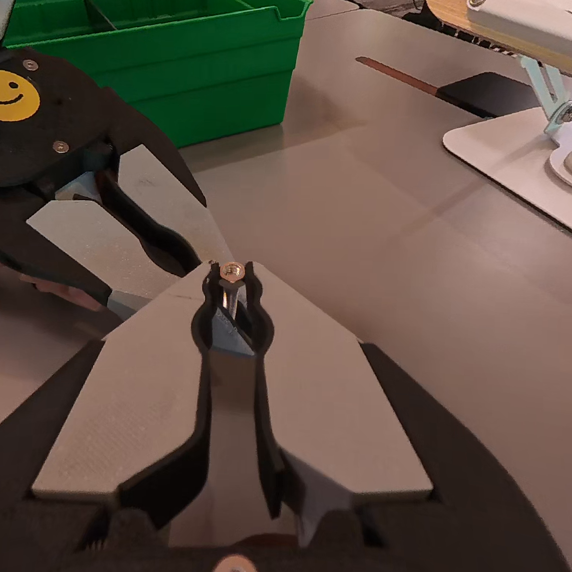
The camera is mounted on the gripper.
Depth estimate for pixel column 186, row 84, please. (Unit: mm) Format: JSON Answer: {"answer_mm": 327}
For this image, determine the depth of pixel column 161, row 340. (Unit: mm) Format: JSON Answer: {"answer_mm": 92}
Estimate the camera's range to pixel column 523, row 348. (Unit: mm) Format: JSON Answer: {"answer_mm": 252}
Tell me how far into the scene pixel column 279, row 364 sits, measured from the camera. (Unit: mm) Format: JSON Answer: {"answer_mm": 90}
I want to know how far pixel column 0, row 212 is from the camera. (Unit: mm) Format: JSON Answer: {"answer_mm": 135}
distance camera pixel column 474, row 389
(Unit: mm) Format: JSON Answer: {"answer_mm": 228}
